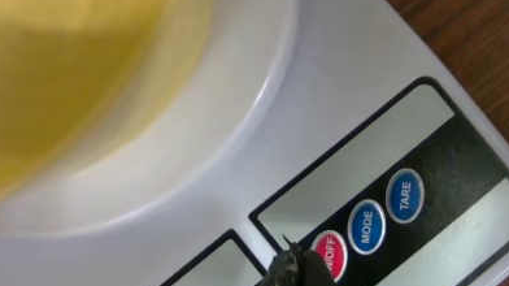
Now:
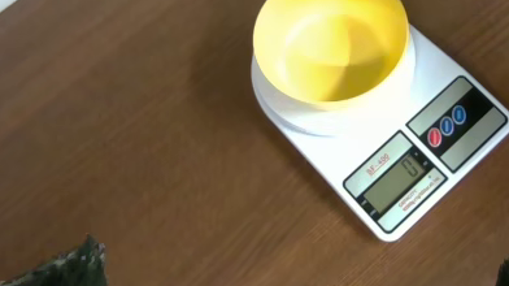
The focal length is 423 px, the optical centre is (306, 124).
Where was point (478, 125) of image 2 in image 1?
[457, 229]
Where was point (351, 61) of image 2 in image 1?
[96, 15]
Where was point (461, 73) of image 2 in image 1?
[428, 70]
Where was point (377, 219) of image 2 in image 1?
out of view
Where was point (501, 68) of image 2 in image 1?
out of view
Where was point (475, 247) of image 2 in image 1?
out of view
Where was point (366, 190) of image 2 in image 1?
out of view
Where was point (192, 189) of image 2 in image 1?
out of view
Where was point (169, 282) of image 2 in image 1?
out of view
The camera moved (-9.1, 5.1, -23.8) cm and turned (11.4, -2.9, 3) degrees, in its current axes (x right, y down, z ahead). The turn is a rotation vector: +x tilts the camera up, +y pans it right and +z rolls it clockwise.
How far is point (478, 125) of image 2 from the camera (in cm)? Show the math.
Same point in image 1: (457, 229)
Lens distortion: small
Corrected for the turn = (457, 229) rotated by (-11.4, 2.9, -3) degrees = (502, 318)
Shift in y = 318 - 125 = 193 px
Pixels from centre = 318 - 124 = 194 px
Depth = (focal length × move down - pixels from centre × move ahead) / shift = (423 × 5.1 - 194 × (-23.8)) / 193 = (2157.3 - (-4617.2)) / 193 = 6774.5 / 193 = 35.1 cm
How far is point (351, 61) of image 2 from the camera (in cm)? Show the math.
Same point in image 1: (96, 15)
Lens distortion: small
Corrected for the turn = (96, 15) rotated by (-11.4, 2.9, -3) degrees = (124, 113)
Shift in x = 124 - 351 = -227 px
Pixels from centre = 124 - 306 = -182 px
Depth = (focal length × move right - pixels from centre × move ahead) / shift = (423 × (-9.1) - (-182) × (-23.8)) / (-227) = (-3849.3 - 4331.6) / (-227) = -8180.9 / (-227) = 36.0 cm
